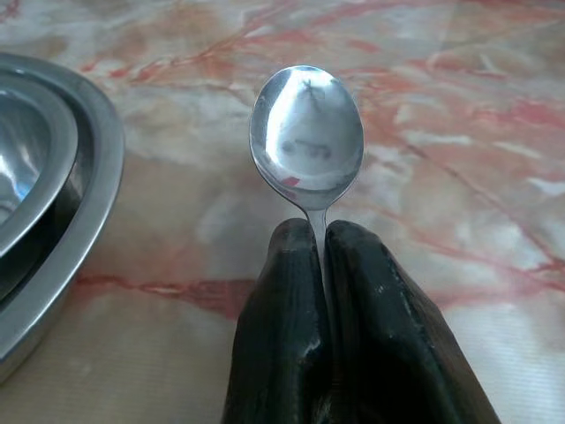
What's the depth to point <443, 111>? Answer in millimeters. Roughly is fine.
206

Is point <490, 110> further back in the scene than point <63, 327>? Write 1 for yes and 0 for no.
1

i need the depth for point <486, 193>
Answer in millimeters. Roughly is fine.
159

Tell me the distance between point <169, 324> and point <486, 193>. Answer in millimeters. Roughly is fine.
143

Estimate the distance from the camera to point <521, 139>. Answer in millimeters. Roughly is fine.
189

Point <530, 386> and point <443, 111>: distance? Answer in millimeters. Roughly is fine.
151

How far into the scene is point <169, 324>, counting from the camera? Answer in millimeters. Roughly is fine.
114

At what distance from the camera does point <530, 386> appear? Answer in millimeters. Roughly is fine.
103

